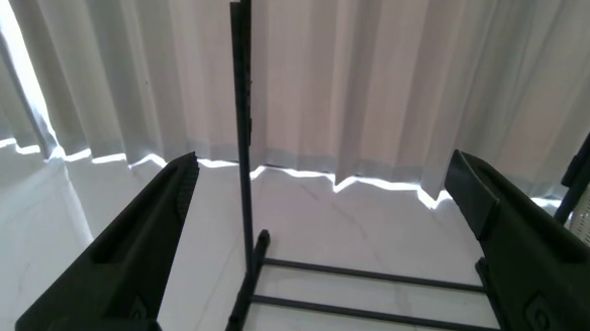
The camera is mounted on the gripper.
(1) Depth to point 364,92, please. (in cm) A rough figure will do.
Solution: 119 cm
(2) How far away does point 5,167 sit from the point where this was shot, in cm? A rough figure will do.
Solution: 139 cm
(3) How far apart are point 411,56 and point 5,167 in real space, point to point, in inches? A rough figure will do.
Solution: 66 in
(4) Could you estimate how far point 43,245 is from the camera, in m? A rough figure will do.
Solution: 1.04 m
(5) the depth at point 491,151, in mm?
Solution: 1204 mm
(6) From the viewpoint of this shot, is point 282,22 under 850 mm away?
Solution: nope
